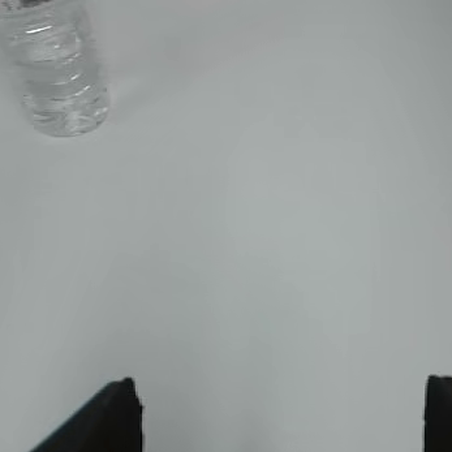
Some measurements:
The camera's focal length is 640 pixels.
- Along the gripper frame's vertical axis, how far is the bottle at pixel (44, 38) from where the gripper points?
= 0.048 m up
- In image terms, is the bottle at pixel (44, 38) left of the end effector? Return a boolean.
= True
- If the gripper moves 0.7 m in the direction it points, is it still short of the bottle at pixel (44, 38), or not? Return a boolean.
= False
